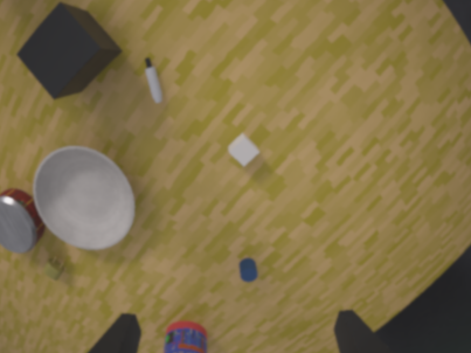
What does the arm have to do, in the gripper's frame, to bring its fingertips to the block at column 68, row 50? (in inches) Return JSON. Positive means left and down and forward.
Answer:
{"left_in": 5.6, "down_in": -4.8, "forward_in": 6.3}
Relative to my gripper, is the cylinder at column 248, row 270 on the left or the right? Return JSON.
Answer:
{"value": "right"}
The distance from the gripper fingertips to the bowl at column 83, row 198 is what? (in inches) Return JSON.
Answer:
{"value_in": 11.3}
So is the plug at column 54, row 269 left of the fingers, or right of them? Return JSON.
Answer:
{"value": "left"}
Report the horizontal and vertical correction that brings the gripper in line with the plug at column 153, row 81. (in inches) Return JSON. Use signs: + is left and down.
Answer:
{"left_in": 3.2, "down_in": -3.3}
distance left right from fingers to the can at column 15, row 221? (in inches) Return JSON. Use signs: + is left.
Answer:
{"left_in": 10.8}
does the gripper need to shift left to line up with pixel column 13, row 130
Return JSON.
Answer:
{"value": true}
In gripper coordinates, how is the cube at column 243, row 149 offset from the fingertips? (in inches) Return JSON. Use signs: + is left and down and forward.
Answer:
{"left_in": -0.3, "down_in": -0.5, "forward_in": 8.3}
